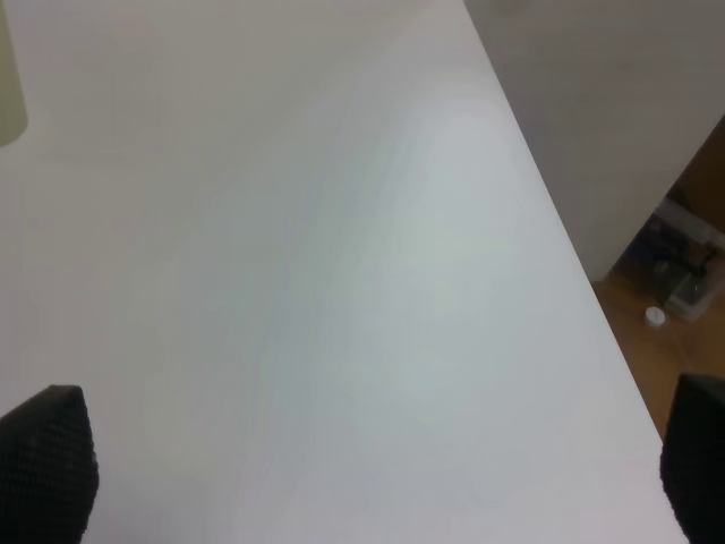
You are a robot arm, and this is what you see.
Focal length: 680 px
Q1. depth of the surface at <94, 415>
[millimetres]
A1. roughly 300 millimetres

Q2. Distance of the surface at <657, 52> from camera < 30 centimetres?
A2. no

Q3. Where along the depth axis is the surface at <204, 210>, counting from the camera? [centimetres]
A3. roughly 38.6 centimetres

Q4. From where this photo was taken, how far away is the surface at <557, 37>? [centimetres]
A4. roughly 72.7 centimetres

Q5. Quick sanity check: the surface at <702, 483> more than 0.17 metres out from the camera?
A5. no

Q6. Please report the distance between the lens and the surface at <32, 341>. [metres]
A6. roughly 0.325 metres

